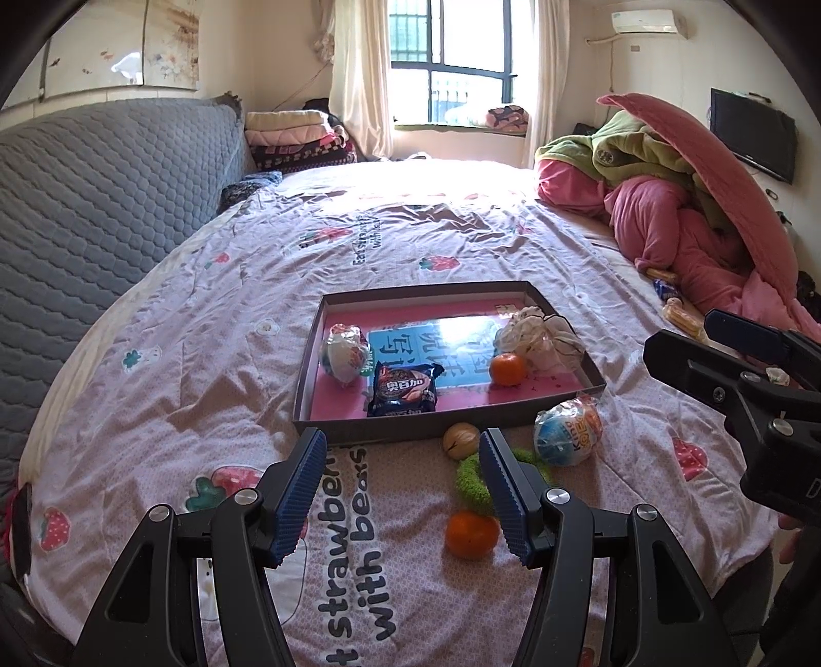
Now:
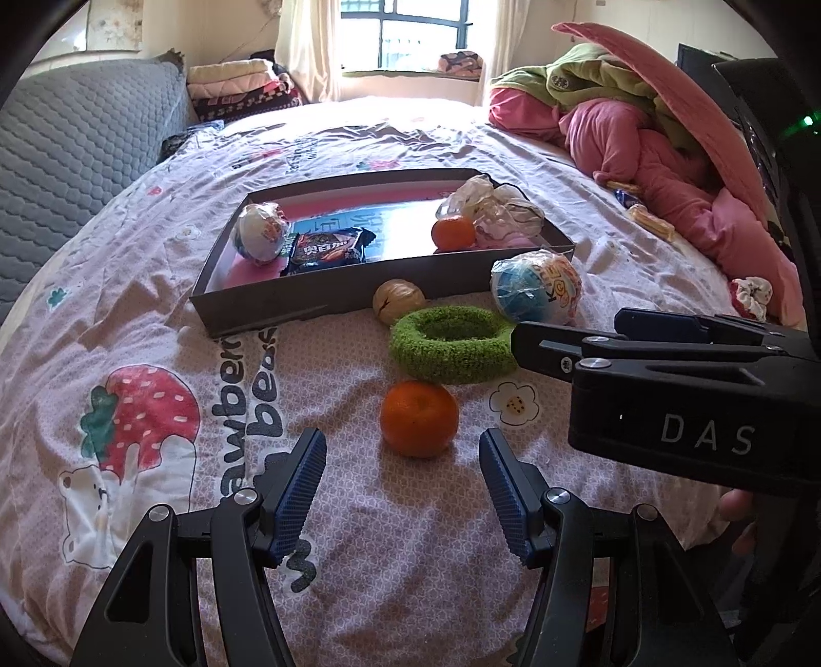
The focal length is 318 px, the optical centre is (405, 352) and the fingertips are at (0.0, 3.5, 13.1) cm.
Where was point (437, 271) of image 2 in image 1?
[493, 414]
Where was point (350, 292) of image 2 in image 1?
[424, 428]
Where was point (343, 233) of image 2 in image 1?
[419, 370]
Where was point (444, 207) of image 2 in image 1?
[501, 333]
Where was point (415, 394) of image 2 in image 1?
[471, 521]
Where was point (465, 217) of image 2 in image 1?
[518, 357]
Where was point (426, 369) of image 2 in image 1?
[481, 509]
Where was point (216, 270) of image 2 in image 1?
[306, 386]
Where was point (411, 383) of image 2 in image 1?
[469, 512]
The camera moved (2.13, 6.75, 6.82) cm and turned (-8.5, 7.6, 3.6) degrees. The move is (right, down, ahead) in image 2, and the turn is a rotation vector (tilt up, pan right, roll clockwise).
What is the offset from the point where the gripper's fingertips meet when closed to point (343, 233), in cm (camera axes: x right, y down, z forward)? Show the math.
In image 1: (419, 370)
Lens distortion: too large to triangulate
Depth ≈ 23.9 cm
Right of the camera ≈ -5.0 cm
Down from the camera ≈ -9.5 cm
Offset = (right, down, depth) − fingertips = (-5.0, -9.5, 23.9) − (0.0, 3.5, 13.1) = (-5.0, -13.0, 10.8) cm
Would closing now pinch that exact spot? no
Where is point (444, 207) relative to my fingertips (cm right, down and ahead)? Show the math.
In image 1: (501, 333)
Lens distortion: too large to triangulate
Depth ≈ 27.0 cm
Right of the camera ≈ 3.6 cm
Down from the camera ≈ -13.3 cm
Offset = (right, down, depth) − fingertips = (3.6, -13.3, 27.0) − (0.0, 3.5, 13.1) = (3.6, -16.8, 13.9) cm
Would closing now pinch that exact spot? no
